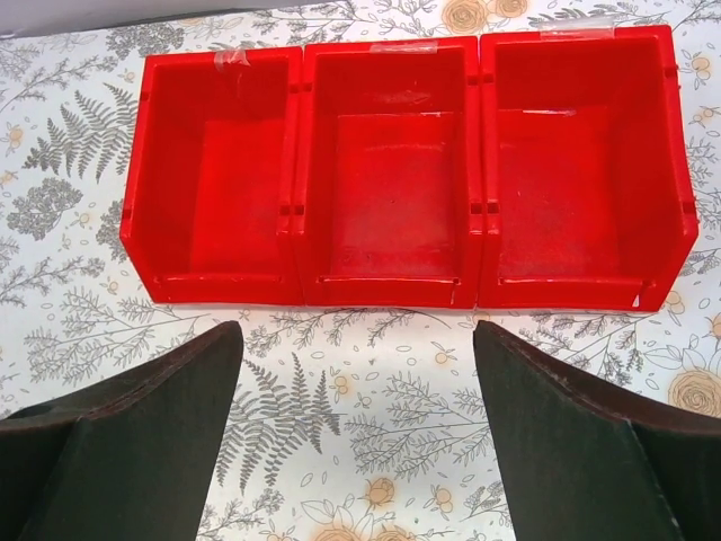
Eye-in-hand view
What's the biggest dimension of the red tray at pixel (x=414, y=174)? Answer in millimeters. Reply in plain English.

I'd guess 359mm.

